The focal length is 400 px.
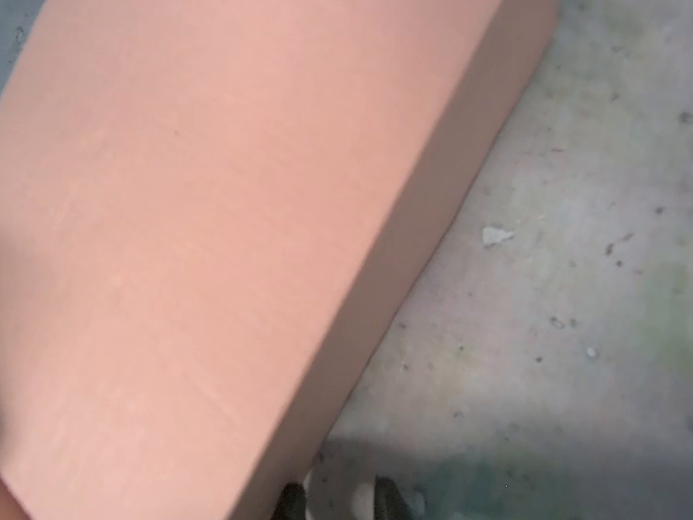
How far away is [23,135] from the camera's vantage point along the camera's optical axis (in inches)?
3.90

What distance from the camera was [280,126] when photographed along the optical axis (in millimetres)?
77

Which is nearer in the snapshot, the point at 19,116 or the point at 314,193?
the point at 314,193

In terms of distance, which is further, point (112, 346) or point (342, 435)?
point (342, 435)

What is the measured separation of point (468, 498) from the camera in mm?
91

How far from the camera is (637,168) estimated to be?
0.092 m

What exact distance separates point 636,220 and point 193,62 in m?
0.102

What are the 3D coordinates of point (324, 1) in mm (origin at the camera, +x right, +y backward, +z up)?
(-4, -77, 46)

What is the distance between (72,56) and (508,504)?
14.3 centimetres

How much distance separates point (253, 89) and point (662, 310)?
9.5 centimetres

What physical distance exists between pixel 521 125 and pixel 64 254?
0.365ft

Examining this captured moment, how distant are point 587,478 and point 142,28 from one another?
0.445ft

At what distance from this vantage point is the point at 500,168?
0.100 m

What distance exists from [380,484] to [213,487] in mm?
40

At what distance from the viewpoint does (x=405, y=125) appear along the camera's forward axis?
69 millimetres

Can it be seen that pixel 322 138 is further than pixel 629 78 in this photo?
No

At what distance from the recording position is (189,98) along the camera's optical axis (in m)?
0.085

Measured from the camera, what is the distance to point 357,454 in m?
0.100

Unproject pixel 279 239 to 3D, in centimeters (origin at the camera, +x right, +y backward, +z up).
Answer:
(-1.2, -7.3, 0.3)

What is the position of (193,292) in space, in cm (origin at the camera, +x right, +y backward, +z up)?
(-3.0, -7.6, -0.6)

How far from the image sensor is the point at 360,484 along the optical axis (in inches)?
3.88
